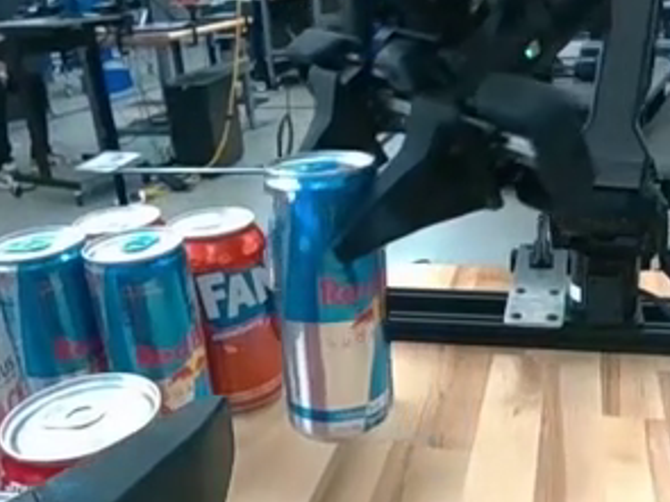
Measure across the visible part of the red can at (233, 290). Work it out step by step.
True size: about 12.7 cm
Opposite edges: (212, 209), (263, 402)
Size in the image = sqrt((263 - 212)^2 + (402 - 209)^2) = 200 px
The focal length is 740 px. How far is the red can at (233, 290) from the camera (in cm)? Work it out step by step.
Depth = focal length * true size / size in the image = 740 * 12.7 / 200 = 47.0 cm
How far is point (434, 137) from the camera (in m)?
0.312
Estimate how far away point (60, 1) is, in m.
3.734
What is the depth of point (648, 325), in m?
0.616
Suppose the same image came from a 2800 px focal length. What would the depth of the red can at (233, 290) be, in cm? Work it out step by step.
Depth = focal length * true size / size in the image = 2800 * 12.7 / 200 = 177.8 cm
